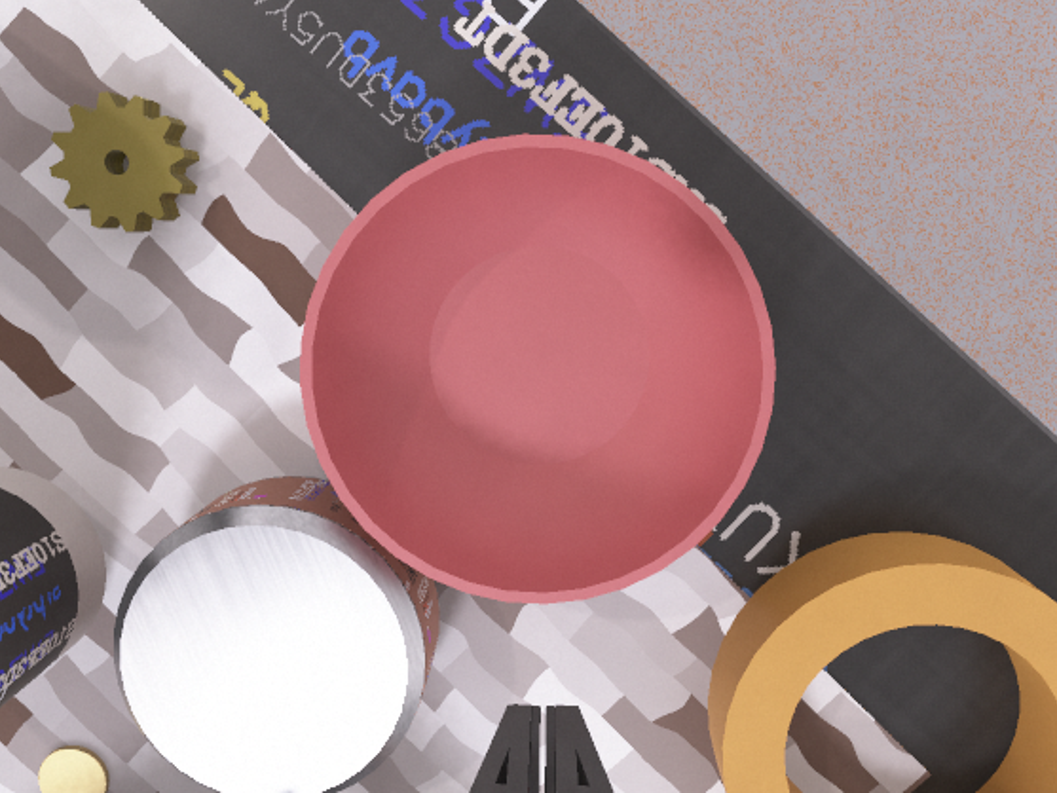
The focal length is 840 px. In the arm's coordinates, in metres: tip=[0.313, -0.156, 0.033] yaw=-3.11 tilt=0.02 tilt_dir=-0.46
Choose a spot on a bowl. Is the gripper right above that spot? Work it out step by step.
Bowl: at (537, 368)
Going straight down, the gripper lands at: (551, 533)
Error right in the picture ~ -0.005 m
Error up in the picture ~ 0.043 m
Picture right, in the arm's axes = (cos(yaw), sin(yaw)) = (cos(-3.11), sin(-3.11)) = (-1.000, -0.032)
Picture up, in the arm's axes = (-sin(yaw), cos(yaw)) = (0.032, -1.000)
Move = error right * picture right + error up * picture up = -0.005 * (-1.000, -0.032) + 0.043 * (0.032, -1.000) = (0.006, -0.043) m
Target = tip + move = (0.313, -0.156) + (0.006, -0.043) = (0.319, -0.199) m
Length of the move = sqrt(0.006**2 + (-0.043)**2) = 0.043 m
Lined up (within 0.02 m)? 0.043 >= 0.02, so no
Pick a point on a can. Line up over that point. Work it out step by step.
Can: at (274, 642)
Going straight down, the gripper lands at: (551, 533)
Error right in the picture ~ -0.073 m
Error up in the picture ~ -0.026 m
Picture right, in the arm's axes = (cos(yaw), sin(yaw)) = (cos(-3.11), sin(-3.11)) = (-1.000, -0.032)
Picture up, in the arm's axes = (-sin(yaw), cos(yaw)) = (0.032, -1.000)
Move = error right * picture right + error up * picture up = -0.073 * (-1.000, -0.032) + (-0.026) * (0.032, -1.000) = (0.072, 0.028) m
Target = tip + move = (0.313, -0.156) + (0.072, 0.028) = (0.385, -0.128) m
Length of the move = sqrt(0.072**2 + 0.028**2) = 0.077 m
Lined up before the move (within 0.02 m)? 0.077 >= 0.02, so no
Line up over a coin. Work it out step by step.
Coin: at (73, 771)
Going straight down, the gripper lands at: (551, 533)
Error right in the picture ~ -0.150 m
Error up in the picture ~ -0.087 m
Picture right, in the arm's axes = (cos(yaw), sin(yaw)) = (cos(-3.11), sin(-3.11)) = (-1.000, -0.032)
Picture up, in the arm's axes = (-sin(yaw), cos(yaw)) = (0.032, -1.000)
Move = error right * picture right + error up * picture up = -0.150 * (-1.000, -0.032) + (-0.087) * (0.032, -1.000) = (0.147, 0.092) m
Target = tip + move = (0.313, -0.156) + (0.147, 0.092) = (0.460, -0.064) m
Length of the move = sqrt(0.147**2 + 0.092**2) = 0.173 m
Lined up before the move (within 0.02 m)? 0.173 >= 0.02, so no
